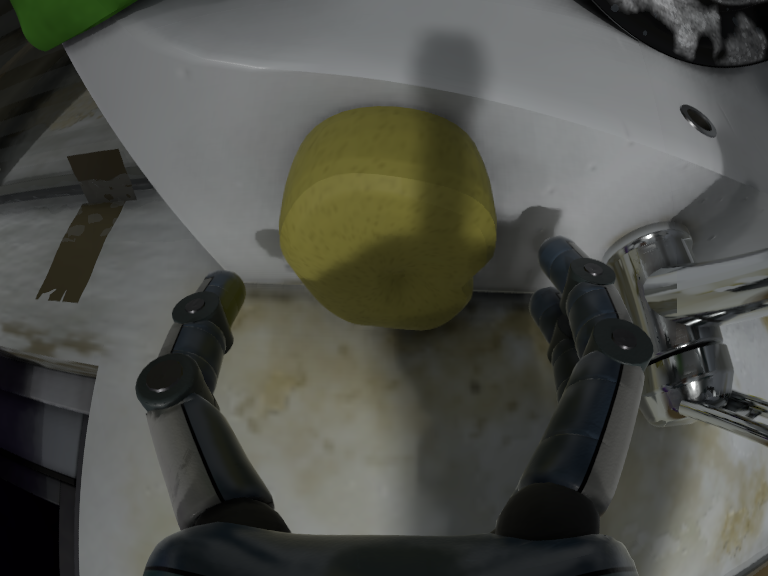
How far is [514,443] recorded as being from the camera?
167 mm

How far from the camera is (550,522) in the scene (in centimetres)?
4.0

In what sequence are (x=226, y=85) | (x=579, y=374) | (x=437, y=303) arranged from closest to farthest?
1. (x=579, y=374)
2. (x=226, y=85)
3. (x=437, y=303)

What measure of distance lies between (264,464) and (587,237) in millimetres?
183

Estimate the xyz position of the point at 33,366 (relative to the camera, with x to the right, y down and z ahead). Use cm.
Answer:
(-26.4, 5.9, 18.9)

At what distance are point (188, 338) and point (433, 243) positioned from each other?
0.071 m

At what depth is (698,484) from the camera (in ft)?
0.506

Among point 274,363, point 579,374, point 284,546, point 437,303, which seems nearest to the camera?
point 284,546

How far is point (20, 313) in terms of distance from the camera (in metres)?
0.169

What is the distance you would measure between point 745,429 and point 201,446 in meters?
0.163

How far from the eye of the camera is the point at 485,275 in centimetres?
18.7

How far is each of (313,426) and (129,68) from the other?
0.528 feet

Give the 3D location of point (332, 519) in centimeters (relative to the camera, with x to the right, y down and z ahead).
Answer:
(-2.3, 10.4, 14.4)

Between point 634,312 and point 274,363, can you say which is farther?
point 274,363

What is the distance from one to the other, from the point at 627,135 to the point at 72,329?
0.961 ft

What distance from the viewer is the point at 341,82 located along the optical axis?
3.64 inches

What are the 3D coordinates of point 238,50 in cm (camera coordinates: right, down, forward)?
(-4.1, -6.7, 8.5)

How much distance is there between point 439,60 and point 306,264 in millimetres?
75

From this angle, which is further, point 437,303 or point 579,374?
point 437,303

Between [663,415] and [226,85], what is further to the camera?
[663,415]

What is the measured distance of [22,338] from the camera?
6.37 inches

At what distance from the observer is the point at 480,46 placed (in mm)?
105

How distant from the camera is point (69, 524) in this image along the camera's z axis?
15.5 centimetres
